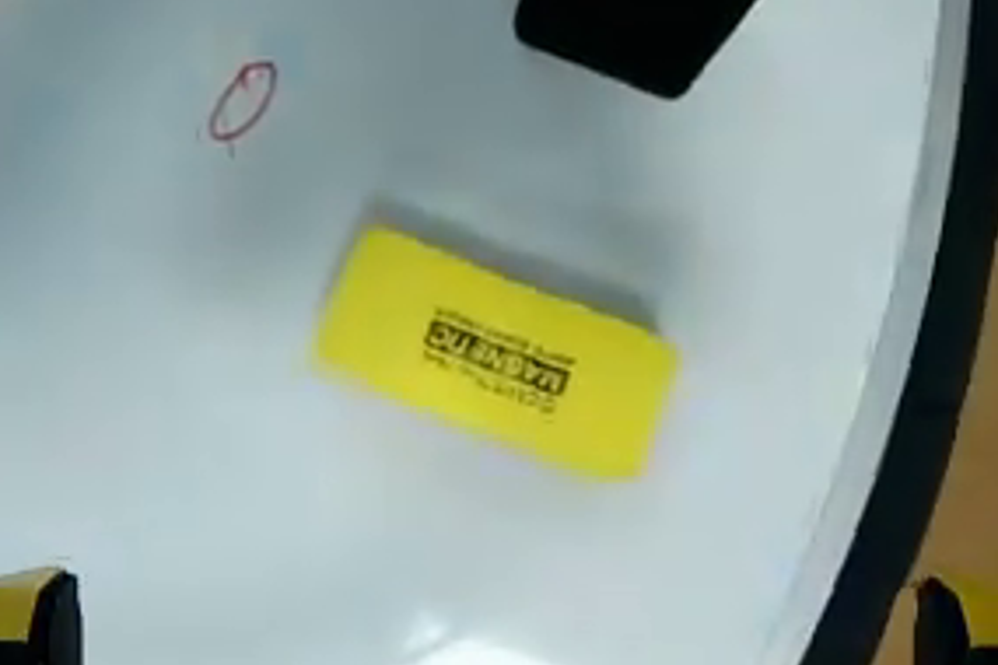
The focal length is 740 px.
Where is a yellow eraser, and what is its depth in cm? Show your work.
Position in the image: (460, 341)
Endpoints: (332, 290), (658, 419)
Span in pixels = √((658 - 332)² + (419 - 290)²) = 351 px
Actual span ≈ 11.1 cm
Depth = focal length × actual span / span in pixels = 740 × 11.1 / 351 = 23.4 cm
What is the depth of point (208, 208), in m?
0.256
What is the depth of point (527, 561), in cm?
24.0
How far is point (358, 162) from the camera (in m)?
0.261
